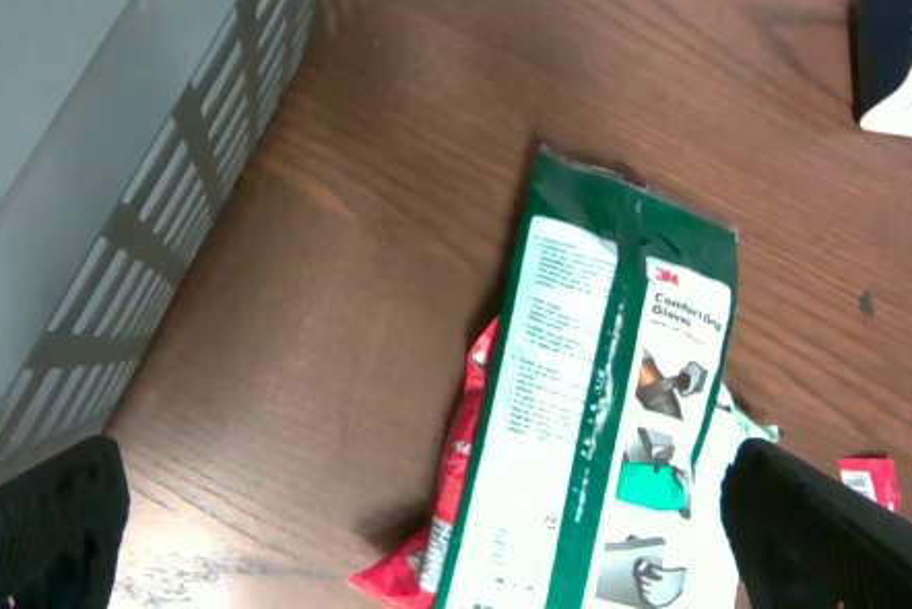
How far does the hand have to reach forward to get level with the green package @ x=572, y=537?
About 16.1 centimetres.

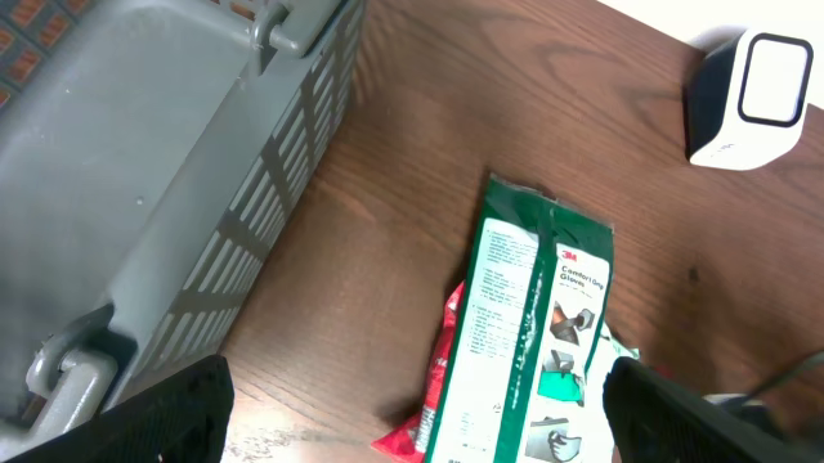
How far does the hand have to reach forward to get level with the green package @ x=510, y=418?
About 16.1 centimetres.

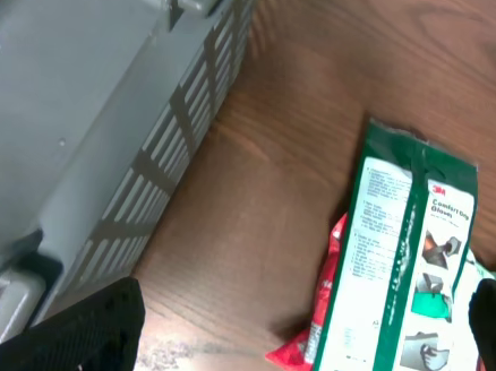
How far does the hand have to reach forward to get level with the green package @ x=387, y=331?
About 16.3 centimetres.

